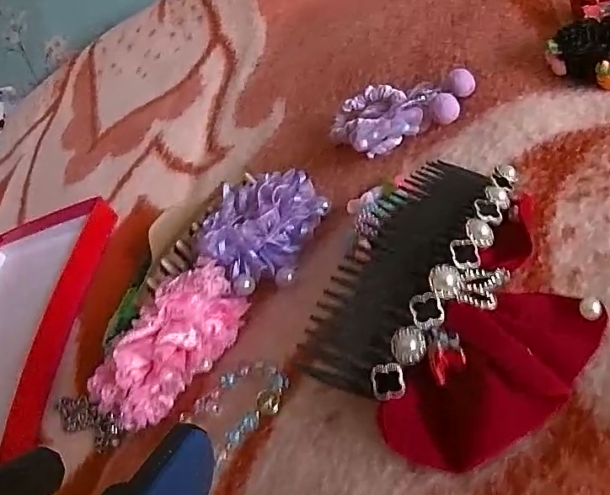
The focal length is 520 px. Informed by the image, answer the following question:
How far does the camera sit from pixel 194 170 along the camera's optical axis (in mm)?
453

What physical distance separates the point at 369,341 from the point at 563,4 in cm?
28.0

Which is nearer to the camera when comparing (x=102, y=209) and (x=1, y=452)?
(x=1, y=452)

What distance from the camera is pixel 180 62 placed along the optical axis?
21.66 inches

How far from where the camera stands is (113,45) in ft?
1.99

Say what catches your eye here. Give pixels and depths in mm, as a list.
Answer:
- red bow (525, 359): 152 mm
- purple scrunchie (385, 116): 292 mm

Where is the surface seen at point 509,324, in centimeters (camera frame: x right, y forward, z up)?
(6.9, 16.7, -2.6)

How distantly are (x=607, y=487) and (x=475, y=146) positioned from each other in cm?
18.4

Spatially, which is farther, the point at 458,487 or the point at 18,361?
the point at 18,361

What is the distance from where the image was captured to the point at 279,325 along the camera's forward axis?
254 millimetres

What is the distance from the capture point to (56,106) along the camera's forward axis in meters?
0.66

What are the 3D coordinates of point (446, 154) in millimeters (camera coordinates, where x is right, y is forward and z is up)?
(74, 265, 50)

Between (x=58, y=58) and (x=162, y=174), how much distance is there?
1.282 ft

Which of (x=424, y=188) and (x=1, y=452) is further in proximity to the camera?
(x=1, y=452)

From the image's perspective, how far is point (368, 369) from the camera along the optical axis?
0.580 feet

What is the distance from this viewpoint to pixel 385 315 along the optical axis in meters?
0.18

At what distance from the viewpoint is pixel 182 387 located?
0.24 metres

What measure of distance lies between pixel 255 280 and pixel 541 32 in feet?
0.77
